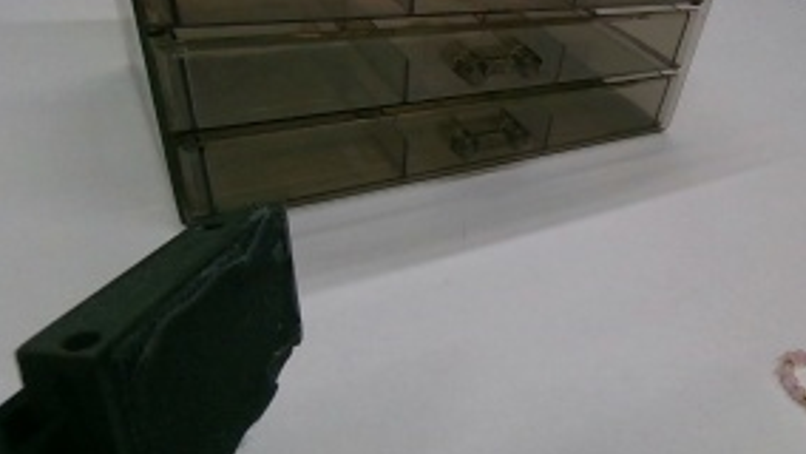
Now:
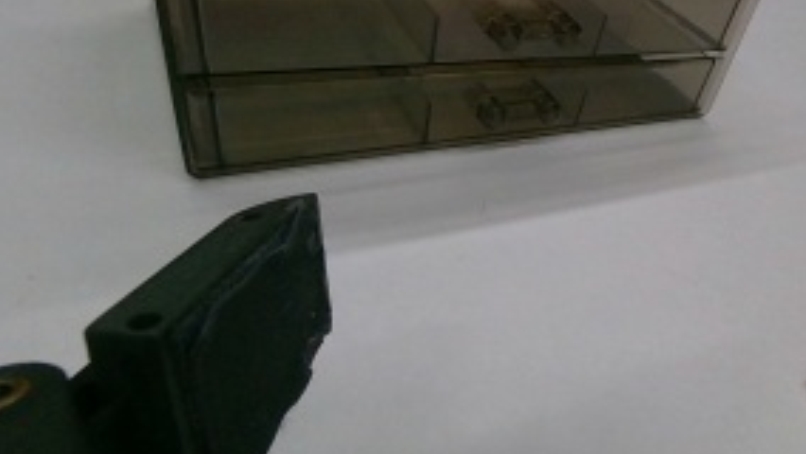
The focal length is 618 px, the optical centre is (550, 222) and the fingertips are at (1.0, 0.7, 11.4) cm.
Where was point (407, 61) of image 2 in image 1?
[381, 102]
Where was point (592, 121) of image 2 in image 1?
[560, 144]
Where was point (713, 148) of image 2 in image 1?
[676, 160]
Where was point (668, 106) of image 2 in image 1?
[630, 123]
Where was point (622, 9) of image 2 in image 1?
[582, 38]
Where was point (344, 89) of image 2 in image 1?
[324, 132]
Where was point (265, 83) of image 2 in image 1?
[250, 134]
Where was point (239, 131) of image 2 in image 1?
[229, 180]
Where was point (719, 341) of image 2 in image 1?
[692, 340]
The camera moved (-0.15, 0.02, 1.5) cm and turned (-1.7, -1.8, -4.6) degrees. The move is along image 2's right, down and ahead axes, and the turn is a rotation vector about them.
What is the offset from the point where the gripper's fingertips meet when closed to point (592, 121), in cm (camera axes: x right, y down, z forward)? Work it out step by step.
Match in image 1: (560, 144)
Lens distortion: small
With the camera's turn undone = (560, 144) rotated by (1.7, 1.8, 4.6) degrees = (586, 127)
Disparity in x = 586 - 592 = -6 px, too small to triangulate
Depth ~ 27.7 cm
Right of the camera = (x - centre x) * depth / focal length = (592 - 550) * 27.7 / 618 = 1.9 cm
Down from the camera = (y - centre y) * depth / focal length = (121 - 222) * 27.7 / 618 = -4.5 cm
Offset = (right, down, depth) - fingertips = (1.9, -4.5, 27.7) - (1.0, 0.7, 11.4) = (0.9, -5.2, 16.3) cm
Between the fingers? no
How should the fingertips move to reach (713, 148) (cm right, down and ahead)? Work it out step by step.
Match in image 1: (676, 160)
Lens distortion: small, but the point shifts too little to triangulate reliably
Depth ~ 29.5 cm
Right of the camera = (x - centre x) * depth / focal length = (713 - 550) * 29.5 / 618 = 7.8 cm
Down from the camera = (y - centre y) * depth / focal length = (148 - 222) * 29.5 / 618 = -3.5 cm
Offset = (right, down, depth) - fingertips = (7.8, -3.5, 29.5) - (1.0, 0.7, 11.4) = (6.8, -4.2, 18.1) cm
Between the fingers? no
